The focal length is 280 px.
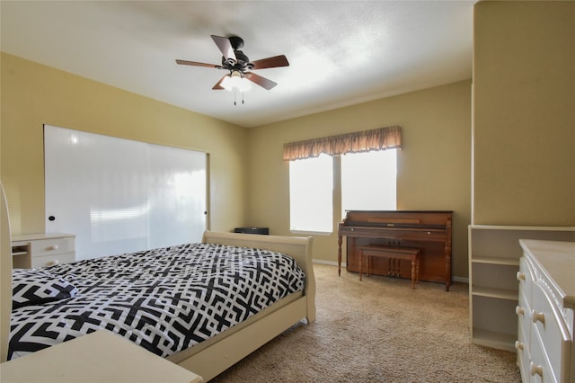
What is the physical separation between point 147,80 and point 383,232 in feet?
11.4

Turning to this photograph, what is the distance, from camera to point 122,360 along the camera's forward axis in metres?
0.64

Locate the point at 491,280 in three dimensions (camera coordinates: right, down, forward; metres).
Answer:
(1.55, 0.67, 2.09)

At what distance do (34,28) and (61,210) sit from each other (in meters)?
1.80

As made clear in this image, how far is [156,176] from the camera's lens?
4016 mm

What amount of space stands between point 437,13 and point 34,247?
4028 millimetres

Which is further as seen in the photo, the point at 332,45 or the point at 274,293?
the point at 332,45

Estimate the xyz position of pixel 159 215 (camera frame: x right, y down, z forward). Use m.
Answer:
(-1.87, 0.35, 4.02)

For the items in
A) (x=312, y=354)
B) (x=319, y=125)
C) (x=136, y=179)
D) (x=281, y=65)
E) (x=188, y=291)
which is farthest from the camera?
(x=319, y=125)

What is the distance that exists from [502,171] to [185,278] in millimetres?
2317

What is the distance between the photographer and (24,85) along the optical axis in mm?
2836

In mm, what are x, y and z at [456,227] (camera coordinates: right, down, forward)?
(2170, 455, 3533)

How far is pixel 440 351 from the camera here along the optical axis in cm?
192

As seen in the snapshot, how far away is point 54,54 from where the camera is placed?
2.75m

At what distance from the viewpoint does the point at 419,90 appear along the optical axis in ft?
12.4

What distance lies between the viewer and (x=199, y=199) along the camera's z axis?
464 centimetres

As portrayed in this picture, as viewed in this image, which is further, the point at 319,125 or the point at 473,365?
the point at 319,125

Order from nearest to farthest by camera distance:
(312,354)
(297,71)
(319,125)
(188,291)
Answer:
(188,291), (312,354), (297,71), (319,125)

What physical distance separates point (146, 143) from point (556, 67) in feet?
14.2

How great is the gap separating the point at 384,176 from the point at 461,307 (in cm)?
194

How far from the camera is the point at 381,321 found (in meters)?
2.40

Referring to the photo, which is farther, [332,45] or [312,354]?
[332,45]

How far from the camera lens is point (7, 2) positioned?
2014mm
